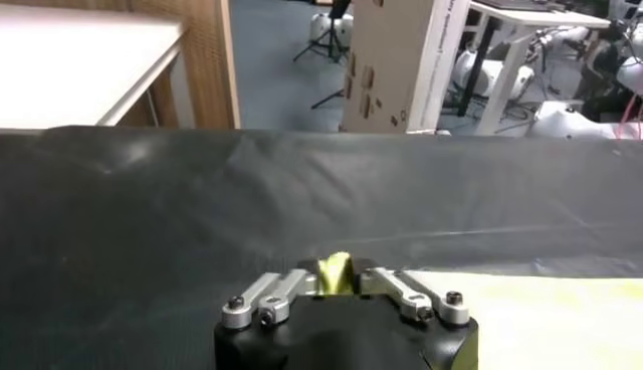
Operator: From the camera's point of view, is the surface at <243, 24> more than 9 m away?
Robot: No
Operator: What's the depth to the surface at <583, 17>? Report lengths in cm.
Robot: About 114.5 cm
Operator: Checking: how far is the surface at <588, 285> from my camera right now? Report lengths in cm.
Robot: About 22.8 cm
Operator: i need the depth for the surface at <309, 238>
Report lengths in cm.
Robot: About 24.8 cm
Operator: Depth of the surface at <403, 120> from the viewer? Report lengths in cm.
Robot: About 110.9 cm
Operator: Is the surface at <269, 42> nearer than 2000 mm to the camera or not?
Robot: No
